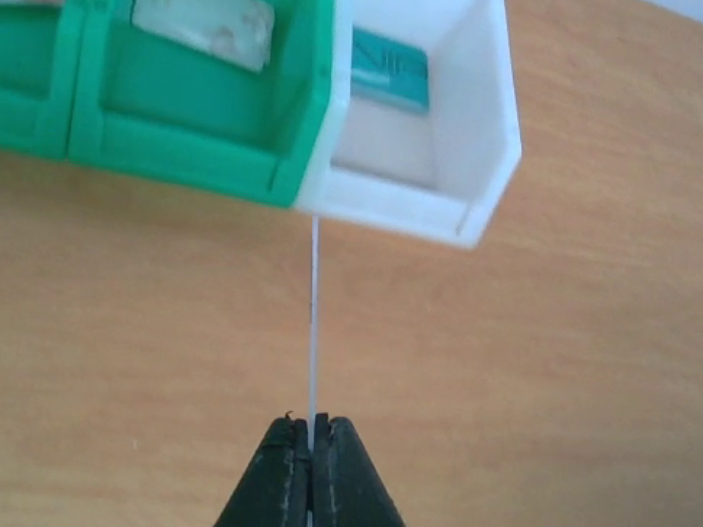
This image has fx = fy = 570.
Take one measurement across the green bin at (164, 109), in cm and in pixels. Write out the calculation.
Actual size ~ 12.1 cm
Edge pixels: (87, 23), (331, 61)
Size in pixels = sqrt((331 - 87)**2 + (61 - 23)**2) = 247 px
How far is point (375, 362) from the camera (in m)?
0.34
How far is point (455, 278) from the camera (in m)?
0.38
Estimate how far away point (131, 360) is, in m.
0.29
